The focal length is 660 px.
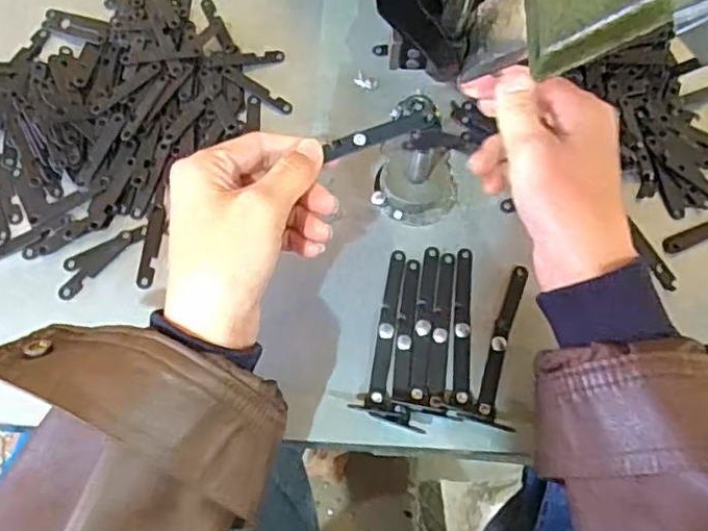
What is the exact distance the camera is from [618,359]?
263 millimetres

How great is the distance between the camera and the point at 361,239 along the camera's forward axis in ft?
1.26

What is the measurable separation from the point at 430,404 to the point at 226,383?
5.13 inches

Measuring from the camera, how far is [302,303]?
36.9 centimetres

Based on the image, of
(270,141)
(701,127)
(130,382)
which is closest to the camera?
(130,382)

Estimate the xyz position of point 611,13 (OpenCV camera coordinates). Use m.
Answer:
(0.083, -0.081, 0.213)

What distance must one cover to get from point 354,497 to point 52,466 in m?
0.90

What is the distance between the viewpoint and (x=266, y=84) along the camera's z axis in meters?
0.42

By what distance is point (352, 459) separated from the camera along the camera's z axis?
111.6 cm

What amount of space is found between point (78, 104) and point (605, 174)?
1.008 ft

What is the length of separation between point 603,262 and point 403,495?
90.9 centimetres

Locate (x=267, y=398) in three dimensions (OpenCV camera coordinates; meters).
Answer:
(-0.036, 0.055, 0.276)

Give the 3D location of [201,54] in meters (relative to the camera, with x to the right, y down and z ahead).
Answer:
(-0.099, -0.137, 0.424)

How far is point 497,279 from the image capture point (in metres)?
0.38

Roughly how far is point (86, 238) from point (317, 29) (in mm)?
206

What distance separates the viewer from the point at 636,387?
0.26 meters

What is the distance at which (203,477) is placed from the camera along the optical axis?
263 mm

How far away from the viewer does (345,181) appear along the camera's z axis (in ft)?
1.31

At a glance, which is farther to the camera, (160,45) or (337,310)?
(160,45)

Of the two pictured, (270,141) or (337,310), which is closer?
(270,141)

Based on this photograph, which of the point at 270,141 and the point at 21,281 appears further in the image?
the point at 21,281

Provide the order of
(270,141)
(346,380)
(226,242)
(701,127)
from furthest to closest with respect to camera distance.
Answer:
(701,127) > (346,380) > (270,141) > (226,242)

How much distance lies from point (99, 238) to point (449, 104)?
0.23 m
